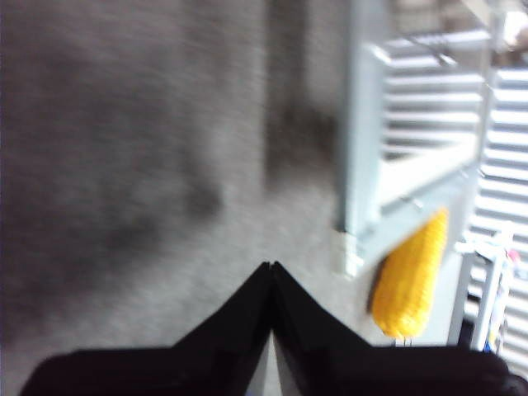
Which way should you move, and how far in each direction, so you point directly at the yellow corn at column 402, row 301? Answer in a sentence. Slide 4.0 inches to the right and 4.2 inches down.
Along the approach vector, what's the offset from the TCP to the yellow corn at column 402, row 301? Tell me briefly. 5.5 inches from the fingertips.
